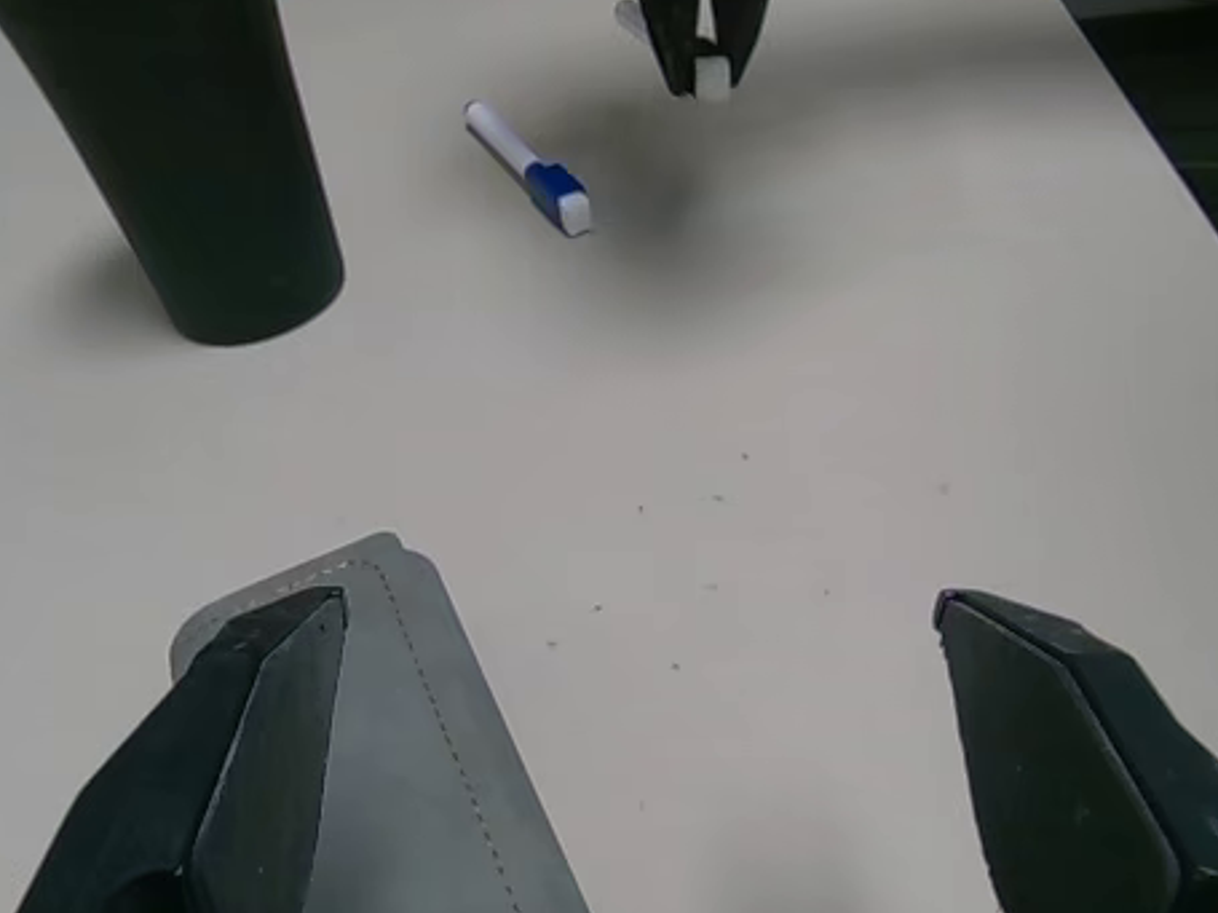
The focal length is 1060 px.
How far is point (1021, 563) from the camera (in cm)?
22.7
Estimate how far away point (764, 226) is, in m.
0.34
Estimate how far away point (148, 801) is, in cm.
8.4
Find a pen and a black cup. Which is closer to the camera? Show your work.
Pen: at (520, 164), depth ≈ 38.7 cm
Black cup: at (169, 135), depth ≈ 28.3 cm
Comparison: 28.3 < 38.7
Closer to the camera: black cup
